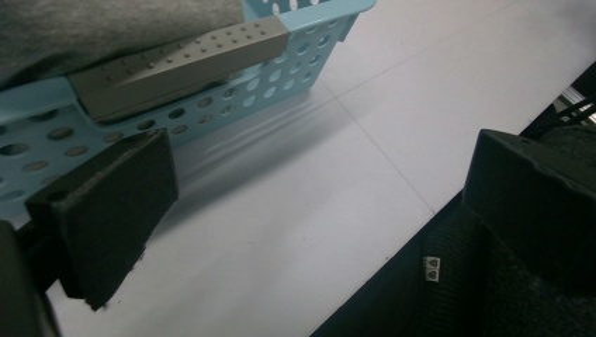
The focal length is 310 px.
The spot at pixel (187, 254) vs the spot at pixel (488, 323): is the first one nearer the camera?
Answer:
Yes
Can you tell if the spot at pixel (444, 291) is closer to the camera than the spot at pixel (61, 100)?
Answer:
No
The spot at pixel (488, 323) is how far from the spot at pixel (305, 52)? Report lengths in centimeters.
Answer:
21.2
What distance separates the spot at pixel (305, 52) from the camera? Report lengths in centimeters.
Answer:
16.9
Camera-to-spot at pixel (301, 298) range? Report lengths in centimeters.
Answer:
16.0
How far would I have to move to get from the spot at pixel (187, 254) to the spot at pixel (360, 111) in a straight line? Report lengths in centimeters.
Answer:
15.1
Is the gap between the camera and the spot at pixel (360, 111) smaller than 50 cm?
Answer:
Yes
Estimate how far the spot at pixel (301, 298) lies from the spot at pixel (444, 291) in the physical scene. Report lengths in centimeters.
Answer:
15.1
